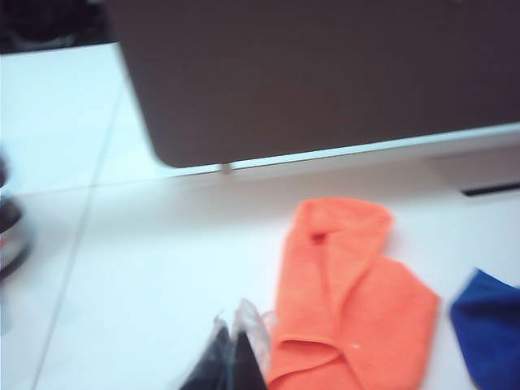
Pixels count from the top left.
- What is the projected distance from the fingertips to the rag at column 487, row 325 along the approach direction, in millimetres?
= 188
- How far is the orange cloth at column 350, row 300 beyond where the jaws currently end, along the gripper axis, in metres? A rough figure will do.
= 0.21
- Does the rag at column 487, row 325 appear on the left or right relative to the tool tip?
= right
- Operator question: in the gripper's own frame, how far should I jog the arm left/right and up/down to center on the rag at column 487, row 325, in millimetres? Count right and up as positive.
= [219, -201]
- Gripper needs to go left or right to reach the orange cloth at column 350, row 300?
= right
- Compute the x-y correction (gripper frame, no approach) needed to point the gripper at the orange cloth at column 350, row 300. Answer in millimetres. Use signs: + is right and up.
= [91, -190]
